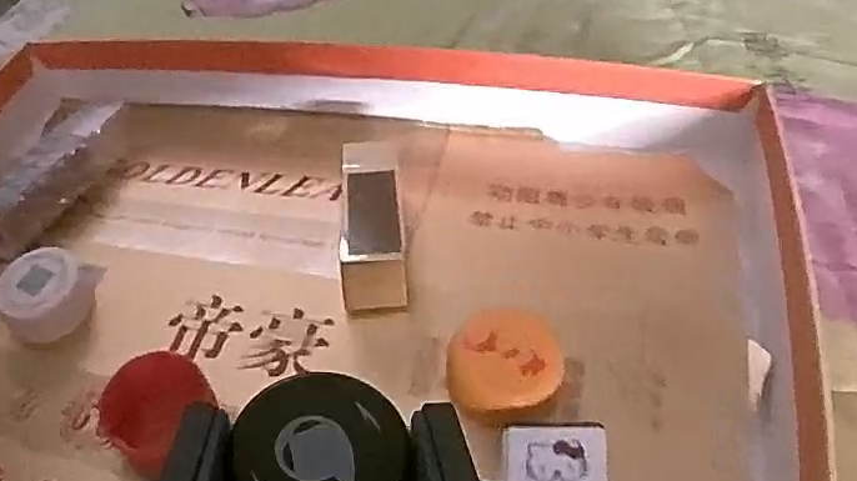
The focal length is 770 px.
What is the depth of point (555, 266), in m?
0.221
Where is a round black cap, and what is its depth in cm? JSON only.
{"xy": [322, 475], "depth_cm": 11.2}
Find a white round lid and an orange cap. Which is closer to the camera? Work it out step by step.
White round lid: pixel (45, 292), depth: about 22.3 cm
Orange cap: pixel (501, 356), depth: about 18.5 cm
Depths: 18.5 < 22.3
Closer to the camera: orange cap
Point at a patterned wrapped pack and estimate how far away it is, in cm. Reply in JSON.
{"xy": [41, 184], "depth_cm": 25.6}
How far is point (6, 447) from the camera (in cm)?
20.1
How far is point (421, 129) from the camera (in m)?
0.279
